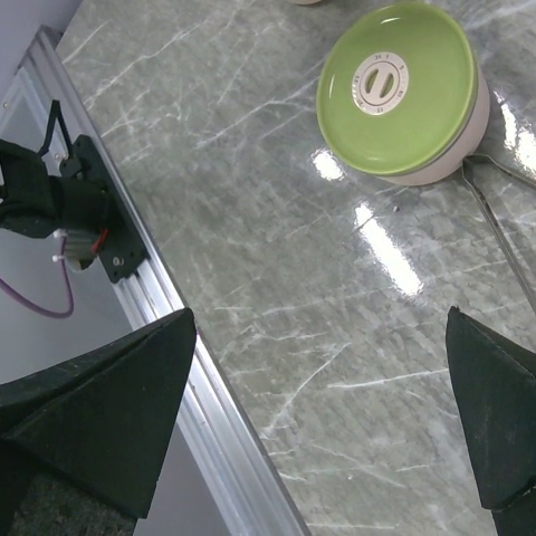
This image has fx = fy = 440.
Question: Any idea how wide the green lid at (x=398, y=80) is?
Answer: Around 114mm across.

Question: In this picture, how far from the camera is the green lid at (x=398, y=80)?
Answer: The camera is 299mm from the green lid at (x=398, y=80).

